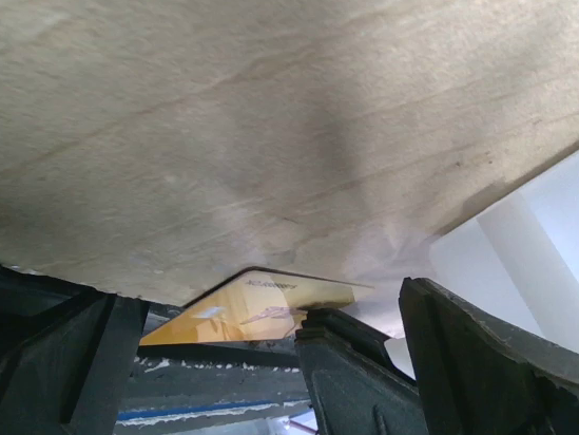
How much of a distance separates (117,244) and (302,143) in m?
0.044

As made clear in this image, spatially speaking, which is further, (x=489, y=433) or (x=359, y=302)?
(x=359, y=302)

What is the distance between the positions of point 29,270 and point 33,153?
37mm

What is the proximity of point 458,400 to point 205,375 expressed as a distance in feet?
0.481

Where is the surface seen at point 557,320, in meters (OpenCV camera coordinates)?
(0.078, 0.030, 0.132)

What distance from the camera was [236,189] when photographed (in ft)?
0.297

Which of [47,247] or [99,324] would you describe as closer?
[47,247]

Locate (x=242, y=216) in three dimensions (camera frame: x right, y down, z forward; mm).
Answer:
(-10, 0, 101)

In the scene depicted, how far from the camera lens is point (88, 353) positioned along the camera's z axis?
0.109 m

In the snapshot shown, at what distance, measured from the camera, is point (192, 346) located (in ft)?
0.632

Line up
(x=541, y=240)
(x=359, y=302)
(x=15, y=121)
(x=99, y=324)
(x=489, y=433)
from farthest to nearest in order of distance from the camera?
(x=359, y=302) > (x=541, y=240) > (x=99, y=324) > (x=489, y=433) > (x=15, y=121)

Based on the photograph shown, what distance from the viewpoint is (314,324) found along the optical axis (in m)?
0.184

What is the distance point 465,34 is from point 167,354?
0.510 ft

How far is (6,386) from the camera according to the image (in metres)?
0.078

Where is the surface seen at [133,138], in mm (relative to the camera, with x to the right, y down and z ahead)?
(-24, -12, 69)

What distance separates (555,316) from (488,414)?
0.062 metres

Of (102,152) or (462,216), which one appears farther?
(462,216)

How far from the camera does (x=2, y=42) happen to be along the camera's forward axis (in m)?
0.049

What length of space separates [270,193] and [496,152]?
0.196ft

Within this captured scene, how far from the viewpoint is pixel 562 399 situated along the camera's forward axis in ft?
0.206

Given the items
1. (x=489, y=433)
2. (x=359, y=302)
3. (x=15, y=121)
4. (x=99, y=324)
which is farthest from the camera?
(x=359, y=302)

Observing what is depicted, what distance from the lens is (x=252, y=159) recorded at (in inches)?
3.28

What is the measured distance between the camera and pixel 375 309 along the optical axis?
0.765ft
